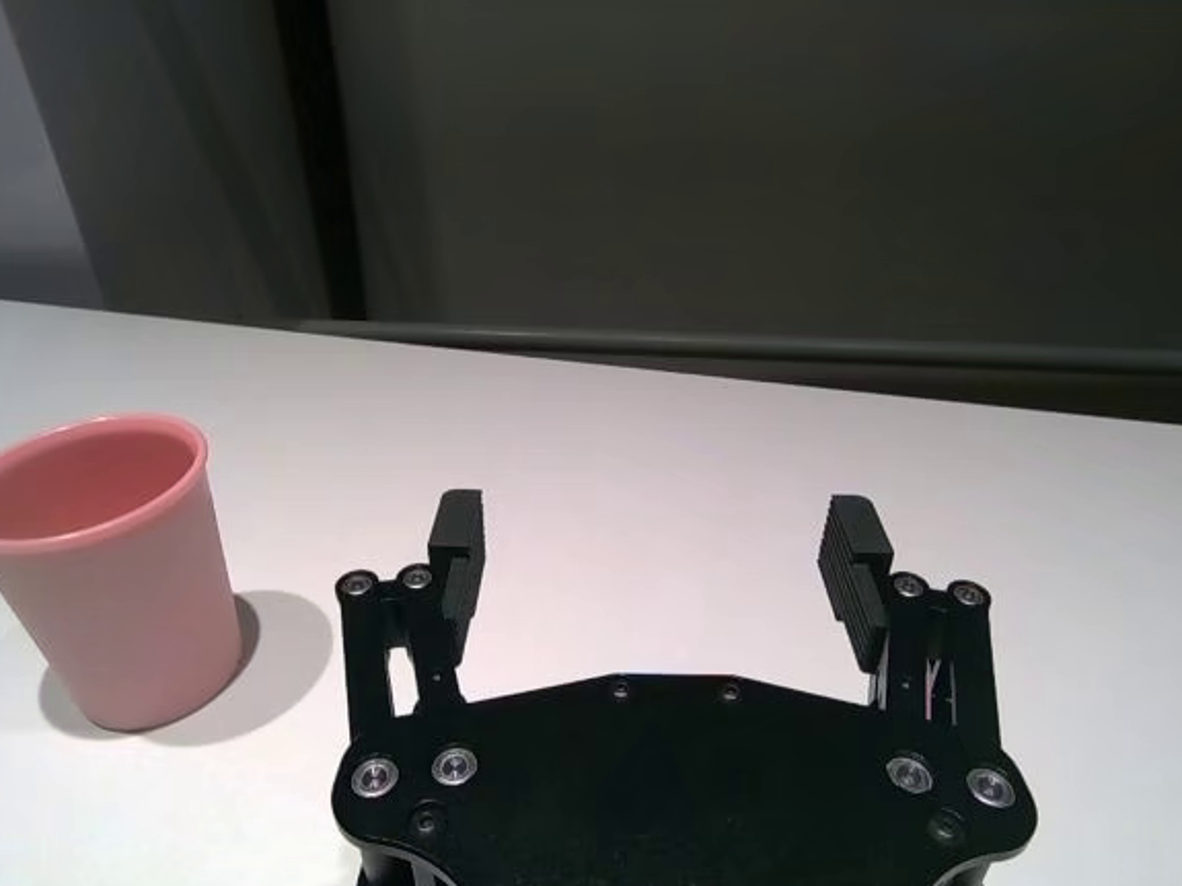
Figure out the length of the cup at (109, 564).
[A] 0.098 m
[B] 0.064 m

[A] 0.098 m

